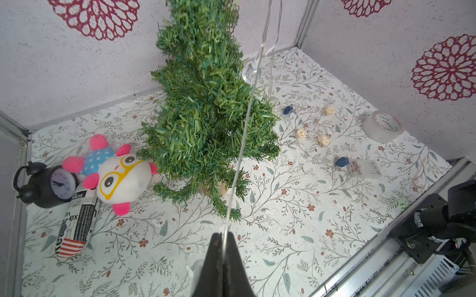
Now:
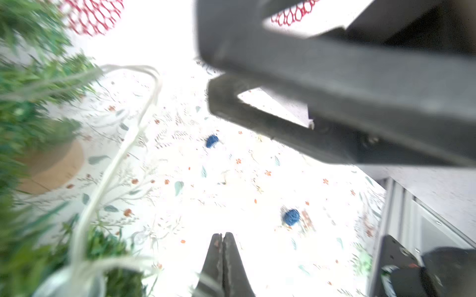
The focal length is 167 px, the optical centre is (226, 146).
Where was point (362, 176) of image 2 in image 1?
[426, 151]
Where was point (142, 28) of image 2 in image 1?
[244, 35]
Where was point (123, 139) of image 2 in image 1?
hidden
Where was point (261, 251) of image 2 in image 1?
[316, 175]
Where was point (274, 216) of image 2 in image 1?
[328, 160]
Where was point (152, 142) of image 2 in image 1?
hidden
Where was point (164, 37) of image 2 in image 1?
[256, 39]
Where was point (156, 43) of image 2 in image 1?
[251, 44]
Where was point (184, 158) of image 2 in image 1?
hidden
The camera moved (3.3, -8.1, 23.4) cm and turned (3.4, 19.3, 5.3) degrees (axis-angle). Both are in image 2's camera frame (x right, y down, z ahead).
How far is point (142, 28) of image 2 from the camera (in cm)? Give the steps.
In image 1: (244, 35)
Lens distortion: small, but non-square pixels can throw off triangulation
Depth ~ 45.1 cm
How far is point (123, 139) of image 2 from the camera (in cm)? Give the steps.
In image 1: hidden, so can't triangulate
Depth ~ 34.2 cm
